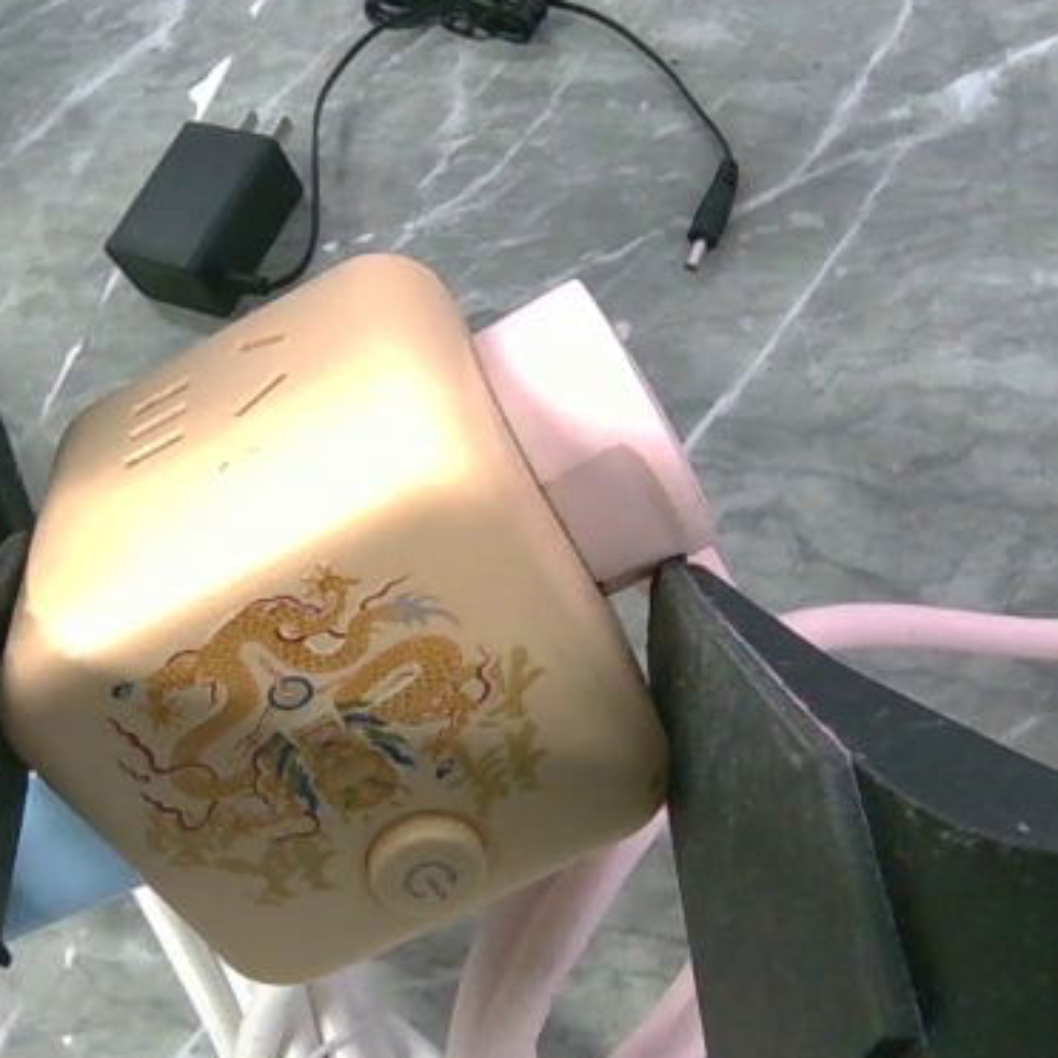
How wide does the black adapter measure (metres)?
0.041m.

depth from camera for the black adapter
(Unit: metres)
0.342m.

